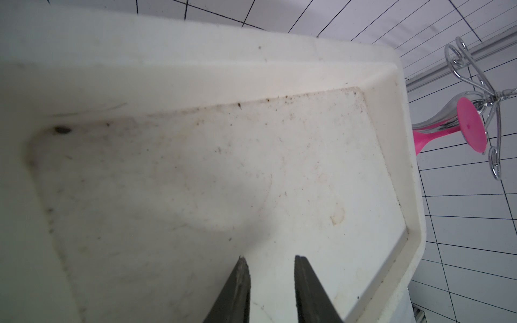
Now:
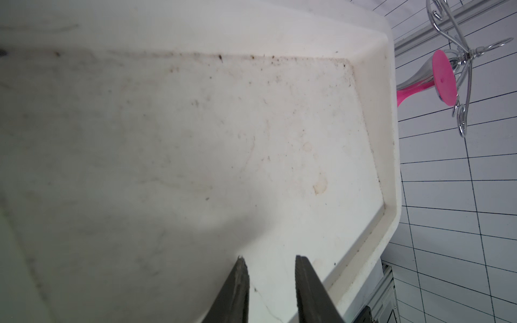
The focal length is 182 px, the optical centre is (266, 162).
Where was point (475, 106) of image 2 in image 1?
[507, 139]
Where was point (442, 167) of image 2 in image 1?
[474, 203]
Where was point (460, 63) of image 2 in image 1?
[487, 104]
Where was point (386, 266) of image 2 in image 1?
[418, 311]
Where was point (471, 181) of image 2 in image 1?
[511, 219]
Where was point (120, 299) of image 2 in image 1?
out of view
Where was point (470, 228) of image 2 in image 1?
[513, 274]
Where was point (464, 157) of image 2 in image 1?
[501, 193]
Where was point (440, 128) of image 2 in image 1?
[468, 161]
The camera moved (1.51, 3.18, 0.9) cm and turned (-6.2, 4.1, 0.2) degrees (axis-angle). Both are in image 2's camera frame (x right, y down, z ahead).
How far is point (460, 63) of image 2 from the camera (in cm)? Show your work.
In image 1: (487, 104)
Lens distortion: small, but non-square pixels can throw off triangulation
Estimated depth ≈ 30.0 cm
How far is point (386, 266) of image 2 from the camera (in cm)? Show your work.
In image 1: (418, 311)
Lens distortion: small, but non-square pixels can throw off triangulation
Estimated depth ≈ 69.9 cm
